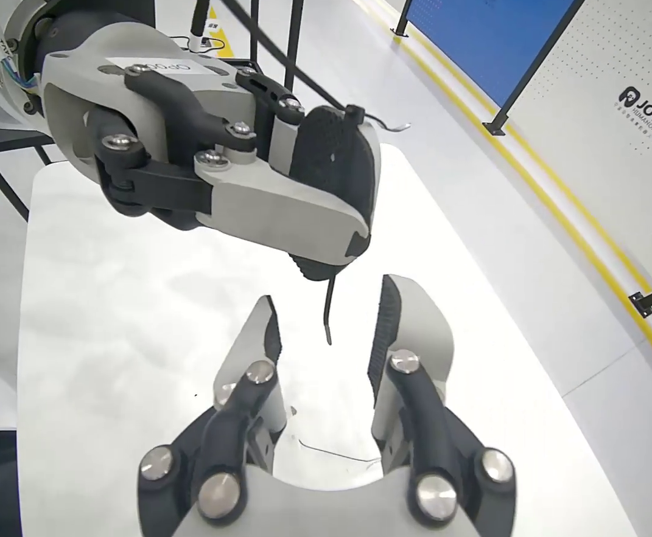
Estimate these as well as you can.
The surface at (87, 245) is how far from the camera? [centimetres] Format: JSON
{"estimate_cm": 34.1}
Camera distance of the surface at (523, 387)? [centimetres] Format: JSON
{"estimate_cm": 36.5}
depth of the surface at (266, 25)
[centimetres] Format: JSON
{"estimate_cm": 206.3}
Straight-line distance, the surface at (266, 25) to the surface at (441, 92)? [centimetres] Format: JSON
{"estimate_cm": 129.7}
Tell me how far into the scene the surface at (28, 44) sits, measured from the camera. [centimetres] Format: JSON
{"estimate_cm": 11.1}
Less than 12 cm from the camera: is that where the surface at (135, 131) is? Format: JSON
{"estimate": true}
